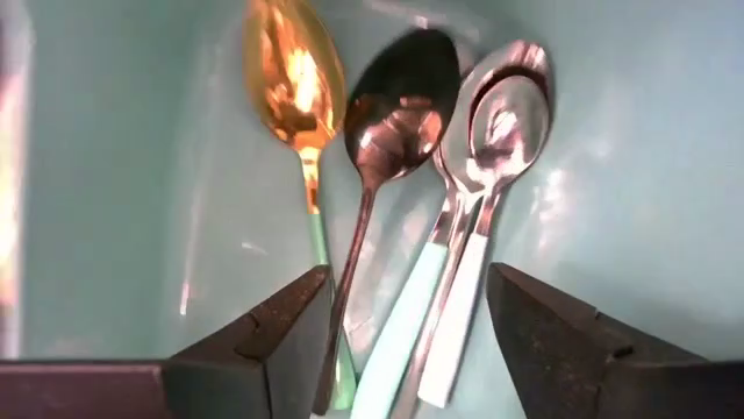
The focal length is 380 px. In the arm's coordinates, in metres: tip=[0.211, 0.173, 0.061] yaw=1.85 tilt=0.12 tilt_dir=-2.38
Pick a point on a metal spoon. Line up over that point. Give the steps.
Metal spoon: at (509, 118)
Spot straight below the gripper: (405, 217)
Offset right in the picture ≈ 0.043 m
Offset up in the picture ≈ 0.046 m
Picture right, in the arm's axes = (cos(yaw), sin(yaw)) = (cos(1.85), sin(1.85)) = (-0.276, 0.961)
Picture up, in the arm's axes = (-sin(yaw), cos(yaw)) = (-0.961, -0.276)
Move = offset right × picture right + offset up × picture up = 0.043 × (-0.276, 0.961) + 0.046 × (-0.961, -0.276) = (-0.056, 0.029) m
Target = tip + move = (0.211, 0.173) + (-0.056, 0.029) = (0.155, 0.202) m
Length of the move = √((-0.056)² + 0.029²) = 0.063 m
Lined up before moving (within 0.02 m)? 0.063 ≥ 0.02, so no
